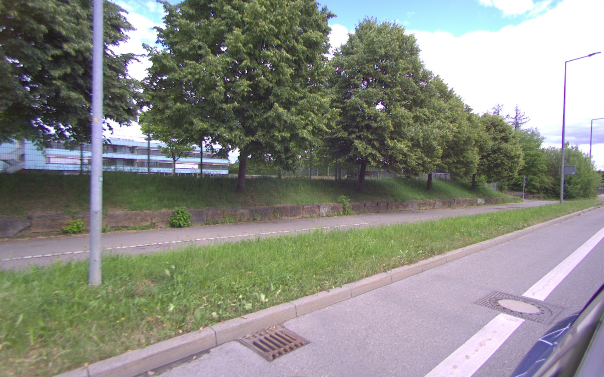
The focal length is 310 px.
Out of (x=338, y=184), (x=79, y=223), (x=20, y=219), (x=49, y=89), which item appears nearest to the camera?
(x=49, y=89)

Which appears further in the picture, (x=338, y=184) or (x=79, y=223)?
(x=338, y=184)

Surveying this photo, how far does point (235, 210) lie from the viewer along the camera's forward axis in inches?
511

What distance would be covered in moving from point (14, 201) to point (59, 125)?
9.77ft

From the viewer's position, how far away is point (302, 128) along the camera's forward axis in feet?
38.4

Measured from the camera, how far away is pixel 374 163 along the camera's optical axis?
16705 mm

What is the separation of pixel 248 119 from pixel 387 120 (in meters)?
8.38

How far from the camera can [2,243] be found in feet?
26.0

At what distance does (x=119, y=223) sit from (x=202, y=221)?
112 inches

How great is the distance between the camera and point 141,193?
39.8 feet

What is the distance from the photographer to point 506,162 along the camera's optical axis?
28640 mm

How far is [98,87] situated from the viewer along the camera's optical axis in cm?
389

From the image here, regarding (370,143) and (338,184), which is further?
(338,184)

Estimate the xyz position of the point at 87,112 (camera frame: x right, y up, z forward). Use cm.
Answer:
(-671, 221, 996)

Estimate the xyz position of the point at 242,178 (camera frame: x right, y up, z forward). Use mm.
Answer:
(-2635, 274, 14778)

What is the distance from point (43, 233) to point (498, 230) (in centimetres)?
1342

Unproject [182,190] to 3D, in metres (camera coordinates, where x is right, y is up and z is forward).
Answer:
(-4.94, -0.22, 13.42)

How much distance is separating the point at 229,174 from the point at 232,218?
14.7ft

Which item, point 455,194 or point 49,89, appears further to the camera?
point 455,194

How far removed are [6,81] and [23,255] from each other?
3.65 m

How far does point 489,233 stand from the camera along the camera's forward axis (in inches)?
345

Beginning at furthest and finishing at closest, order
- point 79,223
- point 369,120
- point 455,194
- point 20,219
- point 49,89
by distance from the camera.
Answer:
1. point 455,194
2. point 369,120
3. point 79,223
4. point 20,219
5. point 49,89

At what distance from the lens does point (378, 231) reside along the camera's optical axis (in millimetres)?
7861
